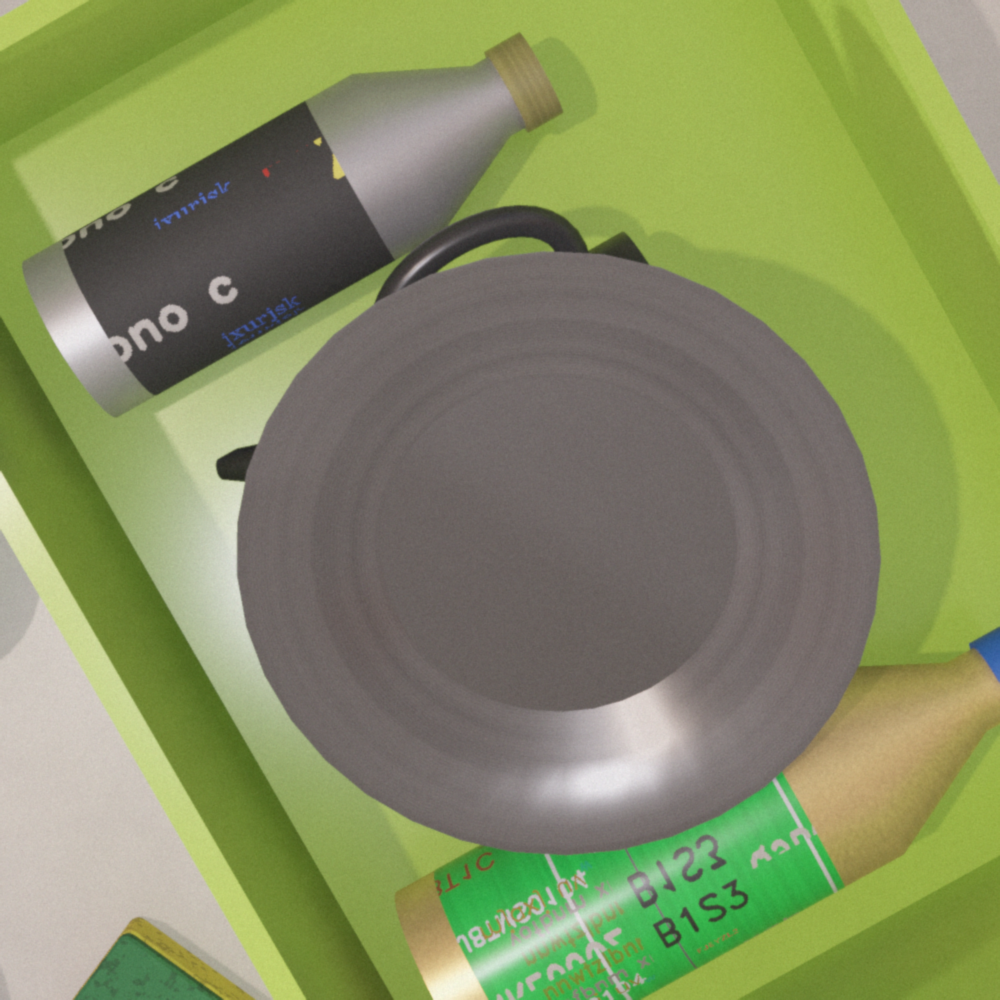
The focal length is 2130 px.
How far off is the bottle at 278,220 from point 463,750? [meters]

0.176 m

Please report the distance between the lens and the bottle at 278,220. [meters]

0.668 m

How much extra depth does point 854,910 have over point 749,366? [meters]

0.127 m

